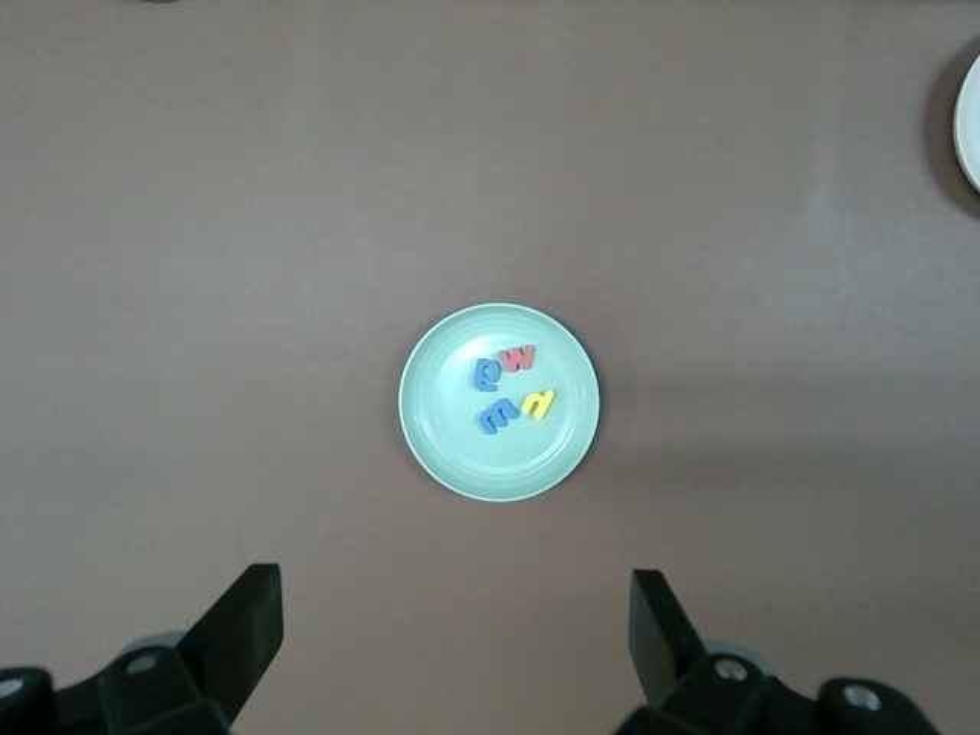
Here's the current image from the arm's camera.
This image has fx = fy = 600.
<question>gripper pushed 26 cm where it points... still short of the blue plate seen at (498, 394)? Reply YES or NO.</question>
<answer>YES</answer>
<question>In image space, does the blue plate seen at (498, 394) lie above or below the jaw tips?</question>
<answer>Above.</answer>
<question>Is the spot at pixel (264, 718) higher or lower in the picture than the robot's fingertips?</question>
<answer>Lower.</answer>
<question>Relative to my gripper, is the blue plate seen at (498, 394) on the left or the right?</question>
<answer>Right.</answer>
